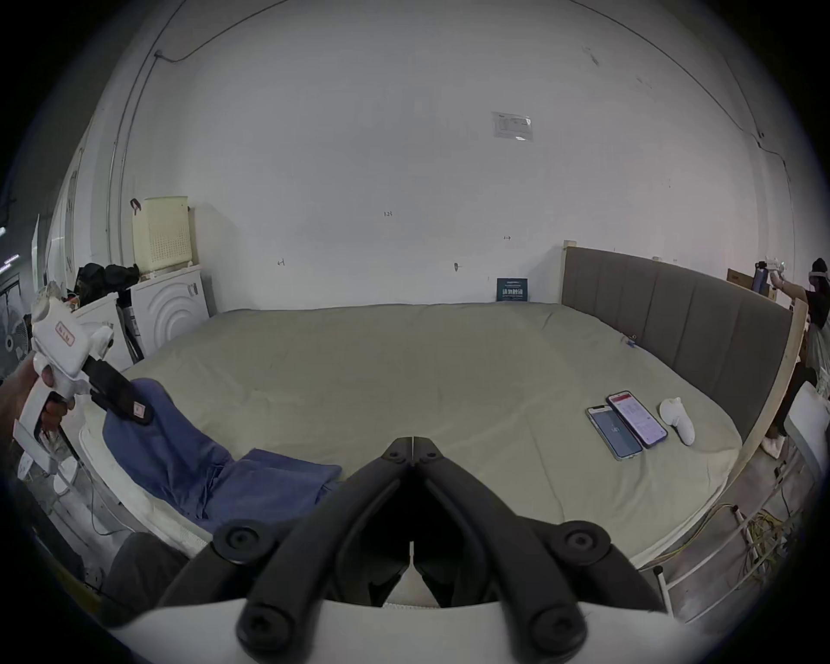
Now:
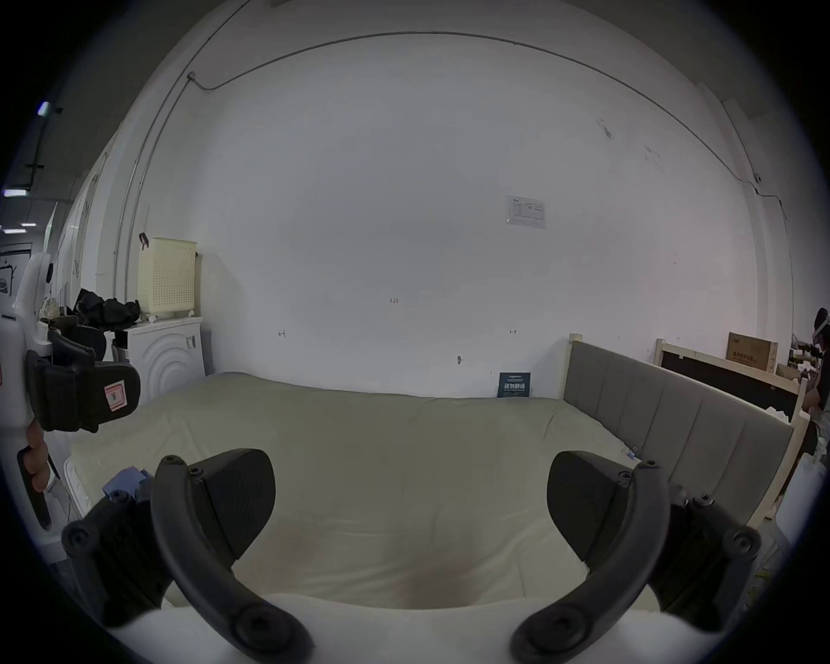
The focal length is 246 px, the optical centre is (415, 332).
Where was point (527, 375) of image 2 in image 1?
[524, 281]
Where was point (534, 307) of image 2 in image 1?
[526, 214]
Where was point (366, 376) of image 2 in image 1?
[366, 290]
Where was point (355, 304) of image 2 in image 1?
[350, 222]
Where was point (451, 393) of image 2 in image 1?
[450, 300]
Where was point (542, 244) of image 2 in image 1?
[530, 155]
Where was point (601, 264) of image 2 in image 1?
[592, 178]
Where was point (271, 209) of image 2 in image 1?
[258, 149]
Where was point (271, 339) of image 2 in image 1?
[270, 270]
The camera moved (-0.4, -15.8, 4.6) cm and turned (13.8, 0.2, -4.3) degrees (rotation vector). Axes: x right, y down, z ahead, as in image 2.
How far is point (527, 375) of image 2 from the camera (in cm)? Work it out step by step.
Same point in image 1: (524, 281)
Lens distortion: too large to triangulate
Depth ~ 120.4 cm
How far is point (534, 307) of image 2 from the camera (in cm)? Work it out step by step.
Same point in image 1: (526, 214)
Lens distortion: too large to triangulate
Depth ~ 116.3 cm
